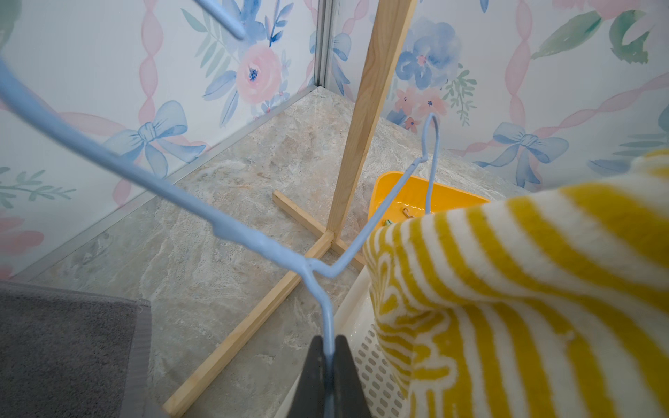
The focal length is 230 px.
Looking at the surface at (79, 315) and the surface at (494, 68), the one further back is the surface at (494, 68).
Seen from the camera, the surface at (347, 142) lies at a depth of 256 mm.
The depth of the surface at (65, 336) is 205 mm.
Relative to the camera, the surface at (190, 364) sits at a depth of 292 mm.
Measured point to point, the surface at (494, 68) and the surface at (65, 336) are 775 mm apart.
